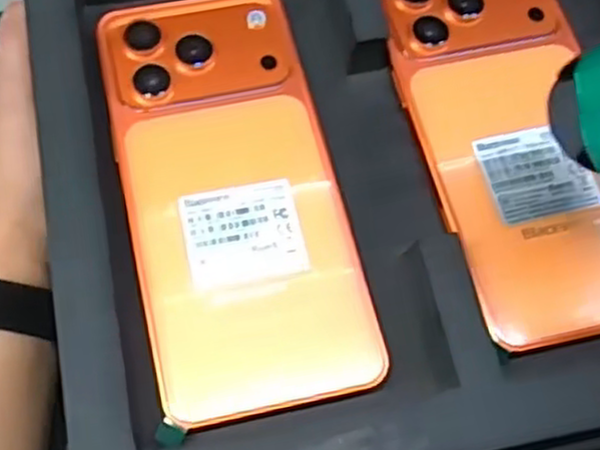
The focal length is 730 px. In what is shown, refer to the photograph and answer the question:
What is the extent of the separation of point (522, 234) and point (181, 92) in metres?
0.137

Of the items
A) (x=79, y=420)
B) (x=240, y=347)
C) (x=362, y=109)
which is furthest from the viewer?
(x=362, y=109)

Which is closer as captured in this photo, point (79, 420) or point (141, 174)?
point (79, 420)

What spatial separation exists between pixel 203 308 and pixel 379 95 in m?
0.113

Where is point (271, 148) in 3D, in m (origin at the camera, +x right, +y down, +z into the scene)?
(-0.011, -0.029, 0.275)

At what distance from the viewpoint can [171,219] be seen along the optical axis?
0.258m

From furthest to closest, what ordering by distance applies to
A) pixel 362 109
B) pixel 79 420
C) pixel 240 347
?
1. pixel 362 109
2. pixel 240 347
3. pixel 79 420

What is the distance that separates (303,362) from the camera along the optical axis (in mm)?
249

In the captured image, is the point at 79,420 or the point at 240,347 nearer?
the point at 79,420

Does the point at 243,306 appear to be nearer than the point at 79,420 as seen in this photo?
No

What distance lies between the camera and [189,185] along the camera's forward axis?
0.866ft

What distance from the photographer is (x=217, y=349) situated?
246mm

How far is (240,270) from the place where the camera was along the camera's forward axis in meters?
0.256

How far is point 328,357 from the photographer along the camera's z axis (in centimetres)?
25.0

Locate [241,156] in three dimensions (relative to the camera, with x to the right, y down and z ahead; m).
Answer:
(-0.022, -0.025, 0.273)

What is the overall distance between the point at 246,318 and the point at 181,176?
57 millimetres

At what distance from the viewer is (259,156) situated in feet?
0.895

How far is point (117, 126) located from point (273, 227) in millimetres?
70

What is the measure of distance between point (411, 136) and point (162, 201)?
0.100 metres

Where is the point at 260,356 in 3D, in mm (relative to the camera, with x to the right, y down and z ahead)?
(-13, 44, 248)

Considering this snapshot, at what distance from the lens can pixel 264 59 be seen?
0.942ft

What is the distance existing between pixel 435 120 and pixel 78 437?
173 mm

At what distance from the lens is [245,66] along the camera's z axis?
11.24 inches
